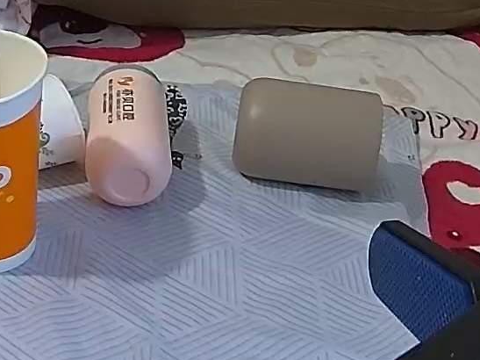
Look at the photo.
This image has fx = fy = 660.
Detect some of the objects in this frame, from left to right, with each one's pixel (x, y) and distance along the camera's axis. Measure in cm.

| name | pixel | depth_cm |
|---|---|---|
| white cup | [62, 137] | 46.2 |
| pink bottle | [128, 158] | 43.3 |
| brown cylindrical container | [297, 133] | 45.7 |

